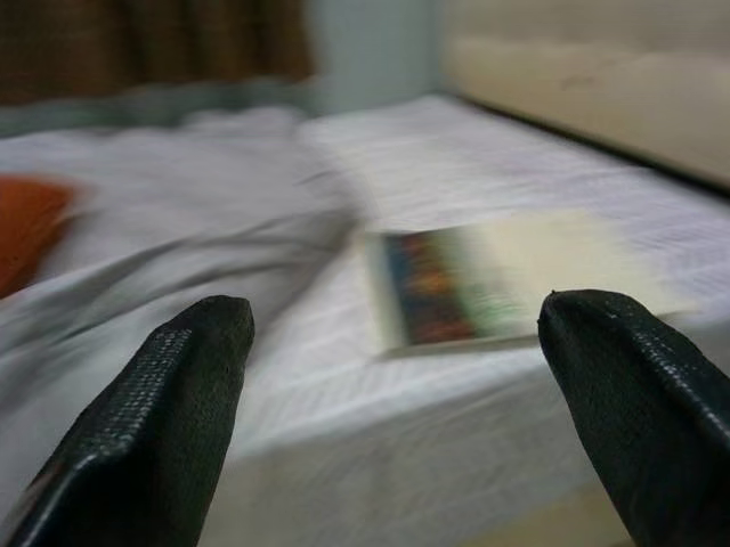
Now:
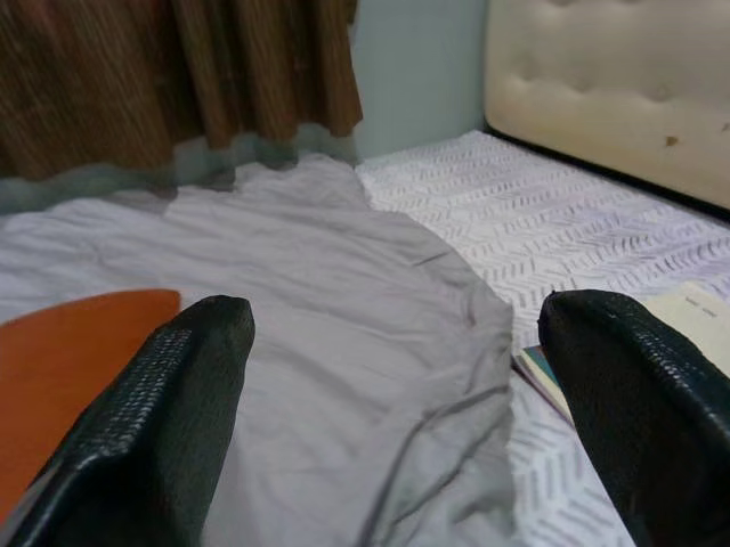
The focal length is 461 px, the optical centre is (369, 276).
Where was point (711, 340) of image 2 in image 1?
[537, 240]
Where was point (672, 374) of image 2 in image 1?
on the gripper
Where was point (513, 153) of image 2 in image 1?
[458, 113]
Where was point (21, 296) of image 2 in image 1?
out of view
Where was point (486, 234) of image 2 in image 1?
[391, 168]
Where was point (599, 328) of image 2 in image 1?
on the gripper
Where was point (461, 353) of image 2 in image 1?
[269, 217]
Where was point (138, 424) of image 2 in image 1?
on the gripper
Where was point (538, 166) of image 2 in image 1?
[474, 122]
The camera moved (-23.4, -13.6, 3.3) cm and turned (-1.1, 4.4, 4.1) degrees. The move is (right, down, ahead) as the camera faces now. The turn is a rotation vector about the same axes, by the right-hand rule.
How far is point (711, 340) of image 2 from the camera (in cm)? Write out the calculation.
Match in image 1: (537, 240)
Lens distortion: small
Without the rotation = (537, 240) rotated by (1.1, -4.4, -4.1) degrees = (495, 222)
Parallax in x = 495 - 711 = -216 px
Pixels from centre = 495 - 369 = 126 px
Depth = (focal length * move right - pixels from centre * move ahead) / parallax = (461 * (-23.4) - 126 * 3.3) / (-216) = (-10787.4 - 415.8) / (-216) = -11203.2 / (-216) = 51.9 cm
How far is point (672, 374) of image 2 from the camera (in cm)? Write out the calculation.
Match in image 1: it moves with the camera, so can't triangulate
Depth: about 6.4 cm
